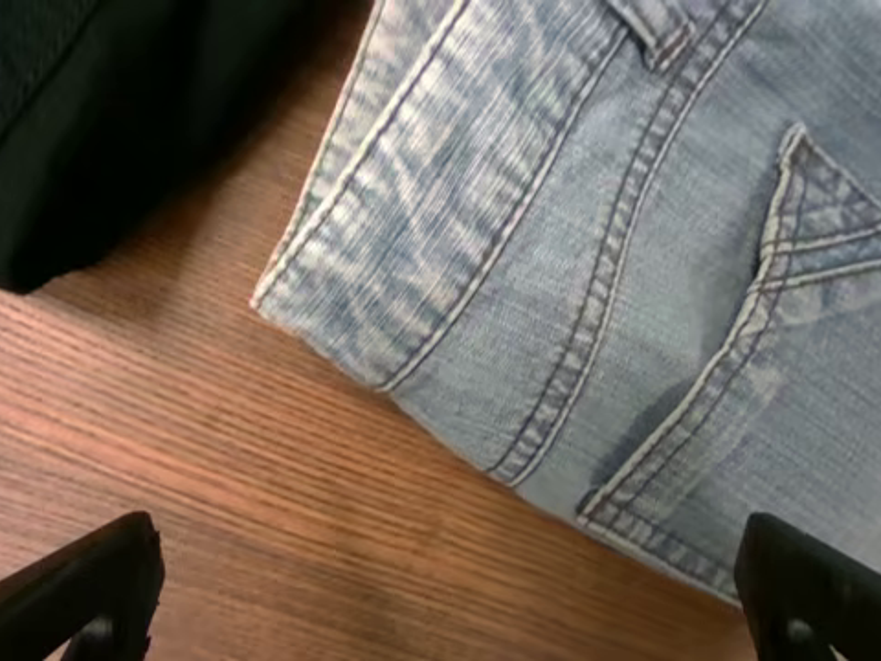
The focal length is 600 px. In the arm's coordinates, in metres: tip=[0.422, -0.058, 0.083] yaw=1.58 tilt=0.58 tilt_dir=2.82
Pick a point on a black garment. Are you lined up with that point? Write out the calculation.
Black garment: at (52, 103)
Going straight down, the gripper lands at: (387, 466)
Error right in the picture: about -0.080 m
Error up in the picture: about 0.084 m
Picture right, in the arm's axes = (cos(yaw), sin(yaw)) = (cos(1.58), sin(1.58)) = (-0.009, 1.000)
Picture up, in the arm's axes = (-sin(yaw), cos(yaw)) = (-1.000, -0.009)
Move = error right * picture right + error up * picture up = -0.080 * (-0.009, 1.000) + 0.084 * (-1.000, -0.009) = (-0.083, -0.081) m
New position = tip + move = (0.422, -0.058) + (-0.083, -0.081) = (0.339, -0.139) m
Length of the move = sqrt((-0.083)^2 + (-0.081)^2) = 0.116 m
Lined up (within 0.02 m)? 0.116 >= 0.02, so no
